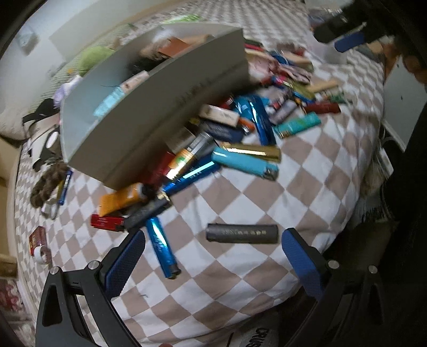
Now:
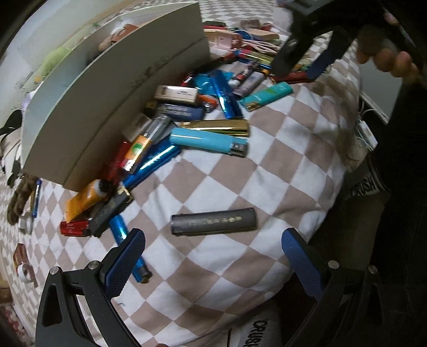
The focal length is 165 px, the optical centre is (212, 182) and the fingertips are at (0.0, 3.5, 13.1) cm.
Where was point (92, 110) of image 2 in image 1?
[142, 120]
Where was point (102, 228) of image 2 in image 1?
[138, 226]
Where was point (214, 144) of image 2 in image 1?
[250, 167]
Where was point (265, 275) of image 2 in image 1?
[278, 282]
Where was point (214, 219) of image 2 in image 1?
[244, 230]
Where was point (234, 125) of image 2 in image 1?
[268, 151]
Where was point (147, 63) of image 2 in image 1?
[194, 82]
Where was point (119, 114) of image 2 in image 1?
[166, 126]
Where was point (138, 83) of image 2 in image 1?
[185, 100]
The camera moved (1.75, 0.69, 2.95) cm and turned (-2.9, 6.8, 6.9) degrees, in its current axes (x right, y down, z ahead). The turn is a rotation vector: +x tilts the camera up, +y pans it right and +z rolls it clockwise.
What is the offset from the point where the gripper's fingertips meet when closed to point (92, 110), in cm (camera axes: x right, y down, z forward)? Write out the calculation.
Same point in image 1: (142, 120)
Lens distortion: too large to triangulate
Depth ≈ 13.4 cm
Right of the camera ≈ -13.3 cm
Down from the camera ≈ -8.1 cm
Offset = (right, down, depth) - fingertips = (-13.3, -8.1, 13.4) - (0.0, 3.5, 13.1) = (-13.3, -11.6, 0.3) cm
Between the fingers? no
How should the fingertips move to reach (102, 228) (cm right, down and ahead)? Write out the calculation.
Same point in image 1: (138, 226)
Lens distortion: too large to triangulate
Depth ≈ 16.7 cm
Right of the camera ≈ -13.7 cm
Down from the camera ≈ 5.7 cm
Offset = (right, down, depth) - fingertips = (-13.7, 5.7, 16.7) - (0.0, 3.5, 13.1) = (-13.7, 2.2, 3.6) cm
Between the fingers? no
